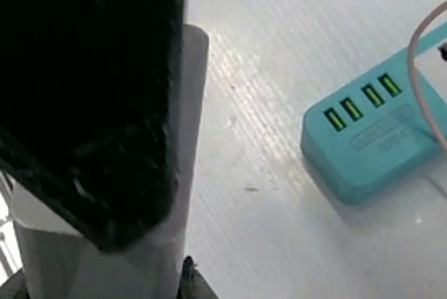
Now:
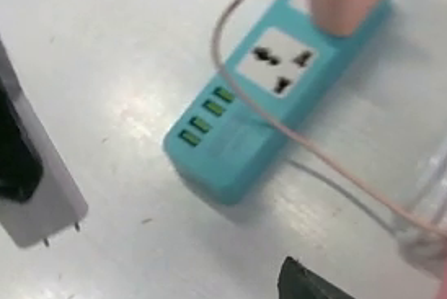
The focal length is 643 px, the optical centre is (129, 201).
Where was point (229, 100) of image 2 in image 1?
[393, 92]
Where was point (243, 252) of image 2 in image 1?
[346, 259]
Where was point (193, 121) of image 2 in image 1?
[344, 102]
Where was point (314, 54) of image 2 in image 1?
out of view
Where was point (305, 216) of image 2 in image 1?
[428, 245]
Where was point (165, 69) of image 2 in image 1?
[324, 32]
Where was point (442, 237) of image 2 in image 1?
out of view
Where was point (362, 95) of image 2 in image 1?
out of view
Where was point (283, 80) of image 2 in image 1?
out of view
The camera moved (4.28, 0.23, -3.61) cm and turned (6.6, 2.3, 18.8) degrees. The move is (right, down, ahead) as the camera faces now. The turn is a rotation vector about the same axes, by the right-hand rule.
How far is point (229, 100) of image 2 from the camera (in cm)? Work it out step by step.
In image 1: (393, 92)
Lens distortion: small
Without the rotation = (393, 92) rotated by (-6.6, -2.3, -18.8) degrees = (323, 95)
Parallax in x = 323 - 229 = 94 px
Pixels from centre = 323 - 129 = 194 px
Depth = (focal length · move right - pixels from centre · move ahead) / parallax = (643 · 4.28 - 194 · (-3.61)) / 94 = (2752.04 - (-700.34)) / 94 = 3452.38 / 94 = 36.7 cm
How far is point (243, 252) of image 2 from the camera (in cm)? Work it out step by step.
In image 1: (346, 259)
Lens distortion: small
Without the rotation = (346, 259) rotated by (-6.6, -2.3, -18.8) degrees = (339, 263)
Parallax in x = 339 - 243 = 96 px
Pixels from centre = 339 - 129 = 210 px
Depth = (focal length · move right - pixels from centre · move ahead) / parallax = (643 · 4.28 - 210 · (-3.61)) / 96 = (2752.04 - (-758.1)) / 96 = 3510.14 / 96 = 36.6 cm
